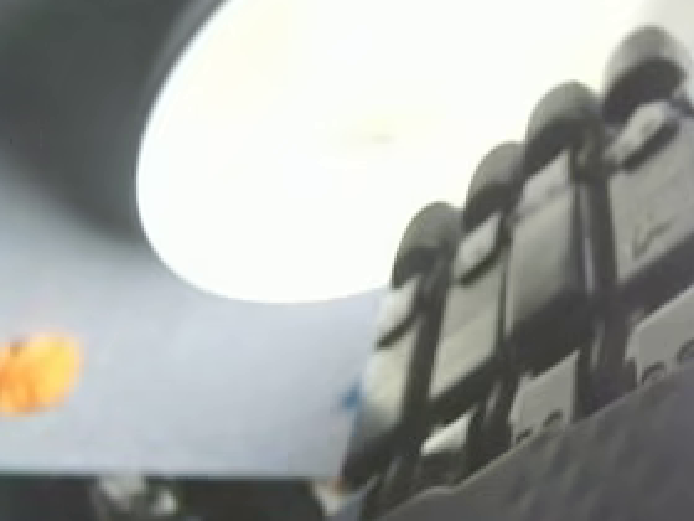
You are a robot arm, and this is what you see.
The nearer to the camera, of the point at x=6, y=167 and the point at x=63, y=308, is the point at x=6, y=167.
The nearer to the camera, of the point at x=420, y=31 and the point at x=110, y=60, is the point at x=110, y=60.
The nearer to the camera, of the point at x=30, y=1 and the point at x=400, y=35, is the point at x=30, y=1.
The estimated distance from the point at x=420, y=31 to the point at x=358, y=45 is 21 mm.
From where the picture was taken, the point at x=358, y=45 is about 253 mm away.
The Euclidean distance from the point at x=110, y=60 to the point at x=30, y=1 measures 27 mm.
The vector from the point at x=6, y=167 to the point at x=400, y=35 has a length of 118 mm.
